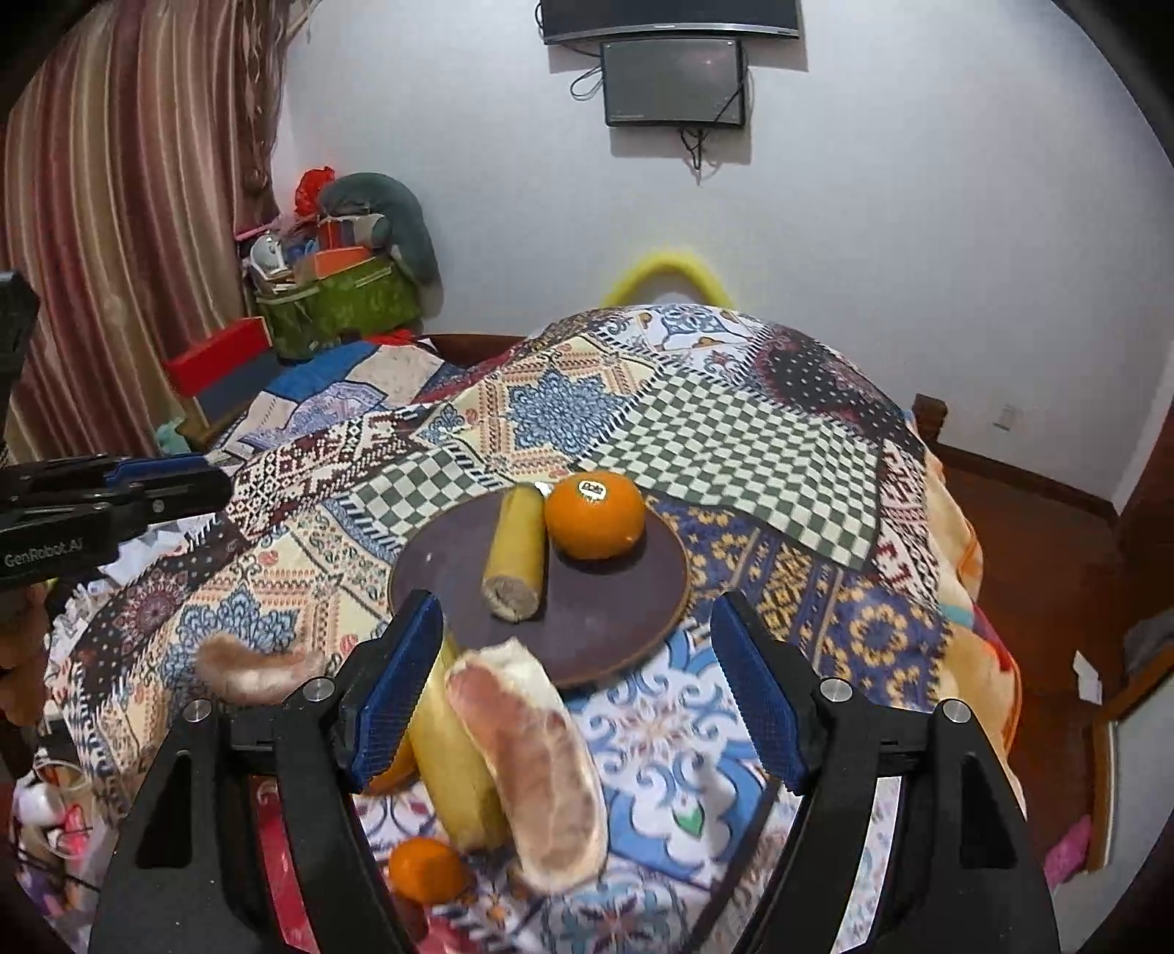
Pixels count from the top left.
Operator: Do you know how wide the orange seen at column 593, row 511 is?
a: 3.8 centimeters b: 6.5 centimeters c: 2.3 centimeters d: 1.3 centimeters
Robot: b
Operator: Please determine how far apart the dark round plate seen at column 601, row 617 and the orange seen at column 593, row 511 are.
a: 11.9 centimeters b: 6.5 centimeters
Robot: b
